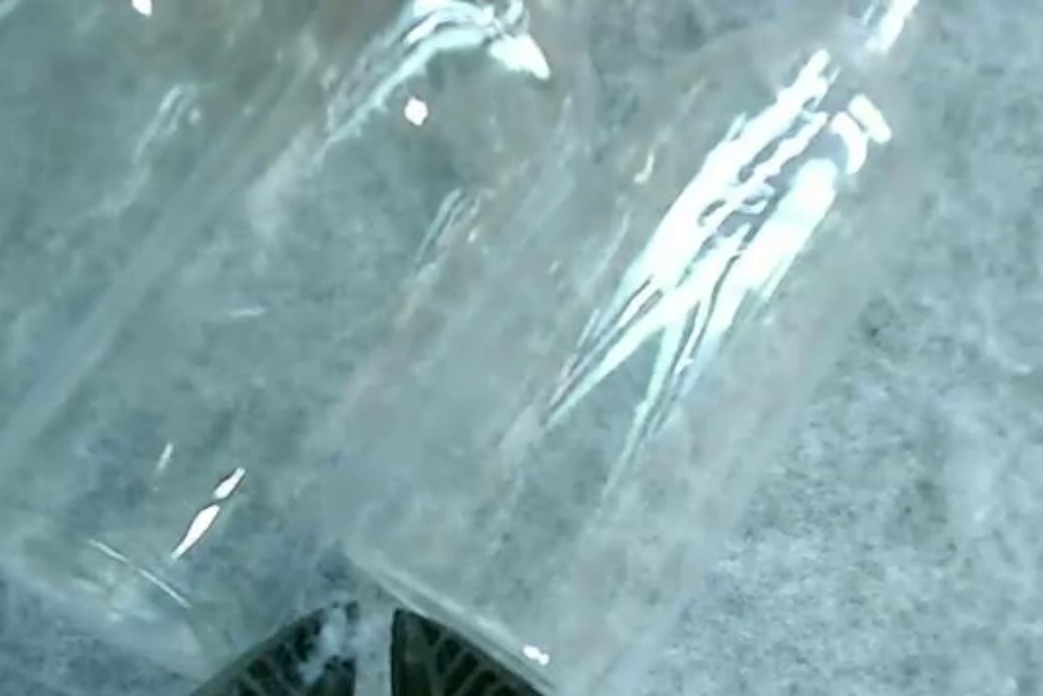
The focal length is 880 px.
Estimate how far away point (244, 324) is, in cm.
13.4
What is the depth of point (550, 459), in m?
0.14
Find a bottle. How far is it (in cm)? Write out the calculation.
Position in the image: (599, 369)
Edges: (497, 204), (806, 394)
Size in the image = √((806 - 497)² + (394 - 204)²) = 363 px
True size ≈ 5.9 cm
Depth = focal length × true size / size in the image = 880 × 5.9 / 363 = 14.3 cm
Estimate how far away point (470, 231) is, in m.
0.14
